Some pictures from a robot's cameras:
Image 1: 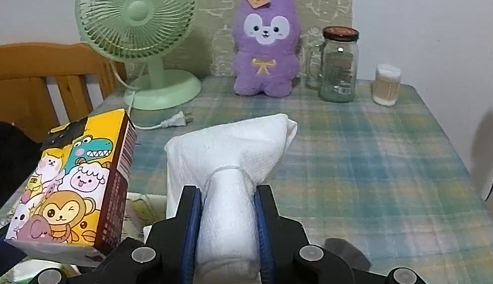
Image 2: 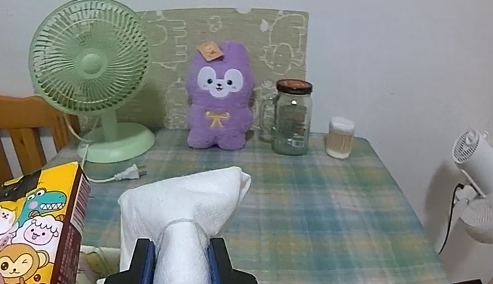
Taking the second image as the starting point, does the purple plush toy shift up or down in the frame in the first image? up
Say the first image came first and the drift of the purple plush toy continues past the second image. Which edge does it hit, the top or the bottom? the bottom
